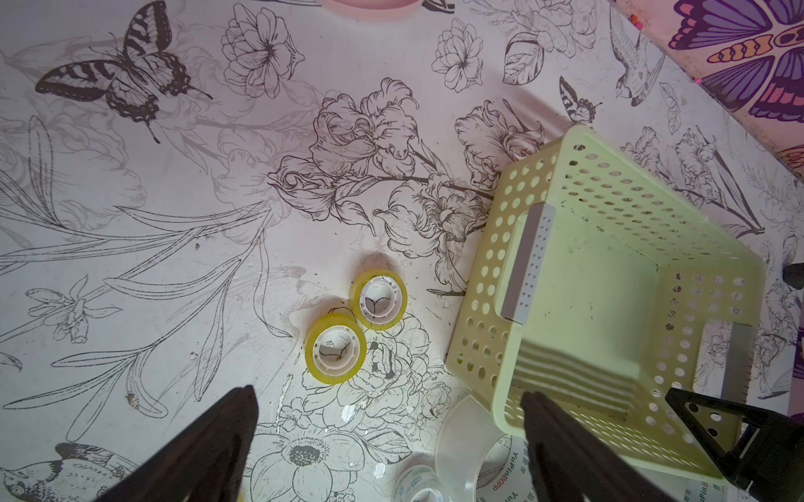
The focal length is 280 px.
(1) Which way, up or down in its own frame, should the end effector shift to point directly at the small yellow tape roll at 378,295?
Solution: down
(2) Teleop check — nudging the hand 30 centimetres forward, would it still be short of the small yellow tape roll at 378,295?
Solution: nope
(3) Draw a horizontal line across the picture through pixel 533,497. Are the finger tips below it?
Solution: nope
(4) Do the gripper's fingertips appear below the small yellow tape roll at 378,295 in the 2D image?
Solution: yep
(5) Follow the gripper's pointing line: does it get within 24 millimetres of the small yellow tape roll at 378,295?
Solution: nope
